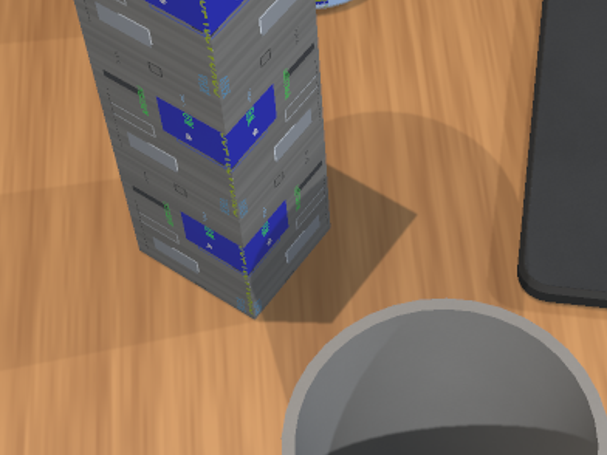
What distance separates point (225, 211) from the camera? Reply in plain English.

Depth: 426 millimeters.

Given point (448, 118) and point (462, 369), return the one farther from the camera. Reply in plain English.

Point (448, 118) is the more distant one.

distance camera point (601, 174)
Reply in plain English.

Its depth is about 486 millimeters.

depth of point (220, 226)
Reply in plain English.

Roughly 436 millimeters.

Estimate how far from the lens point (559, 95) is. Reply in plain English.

Looks like 504 millimeters.

